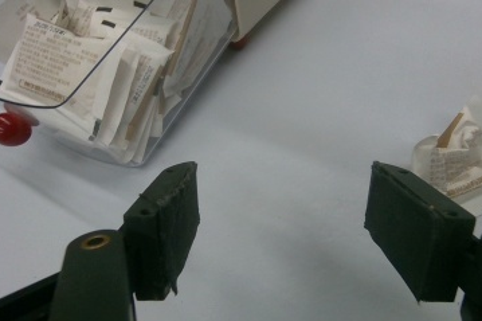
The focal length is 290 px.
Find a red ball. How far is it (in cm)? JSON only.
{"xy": [8, 124], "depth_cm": 14.4}
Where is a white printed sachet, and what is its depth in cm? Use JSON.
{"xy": [466, 159], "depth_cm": 12.8}
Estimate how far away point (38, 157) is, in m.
0.179
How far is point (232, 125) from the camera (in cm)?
17.7
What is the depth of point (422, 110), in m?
0.170
